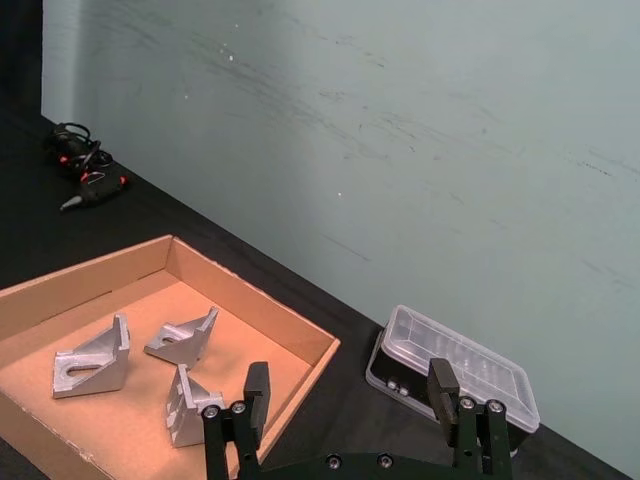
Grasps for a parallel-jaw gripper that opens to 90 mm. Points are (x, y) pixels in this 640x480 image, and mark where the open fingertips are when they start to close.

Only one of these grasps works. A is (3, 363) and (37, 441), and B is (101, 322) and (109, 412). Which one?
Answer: B

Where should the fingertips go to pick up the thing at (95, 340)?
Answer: [[96, 412], [103, 324]]

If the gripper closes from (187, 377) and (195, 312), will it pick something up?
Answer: Yes

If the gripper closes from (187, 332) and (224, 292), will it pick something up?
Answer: No

